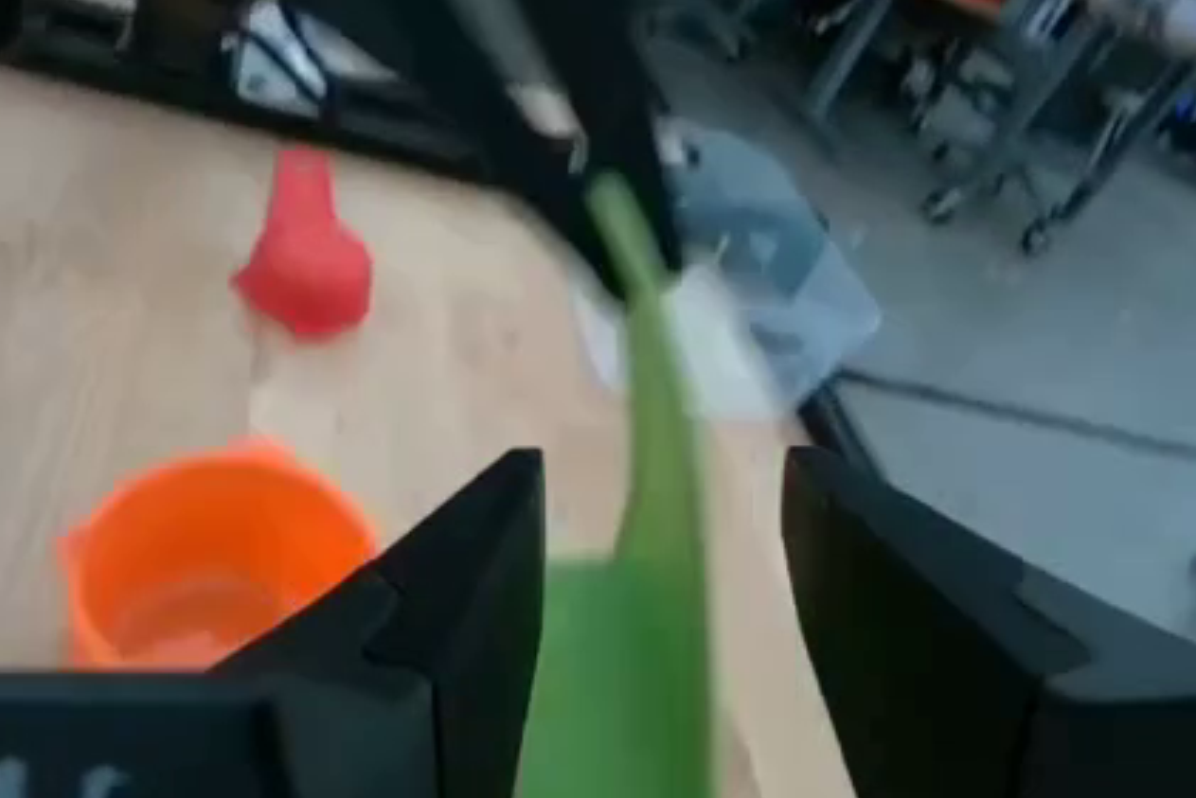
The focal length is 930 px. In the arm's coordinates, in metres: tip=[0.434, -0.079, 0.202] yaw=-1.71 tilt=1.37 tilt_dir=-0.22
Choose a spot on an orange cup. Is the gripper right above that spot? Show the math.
Orange cup: pixel (214, 555)
Going straight down, the gripper lands: below the picture
Offset right in the picture ≈ -0.059 m
Offset up in the picture ≈ 0.121 m
Picture right, in the arm's axes = (cos(yaw), sin(yaw)) = (cos(-1.71), sin(-1.71)) = (-0.139, -0.990)
Picture up, in the arm's axes = (-sin(yaw), cos(yaw)) = (0.990, -0.139)
Move = offset right × picture right + offset up × picture up = -0.059 × (-0.139, -0.990) + 0.121 × (0.990, -0.139) = (0.128, 0.042) m
New position = tip + move = (0.434, -0.079) + (0.128, 0.042) = (0.562, -0.037) m
Distance to move = √(0.128² + 0.042²) = 0.135 m
Lined up (within 0.02 m)? 0.135 ≥ 0.02, so no
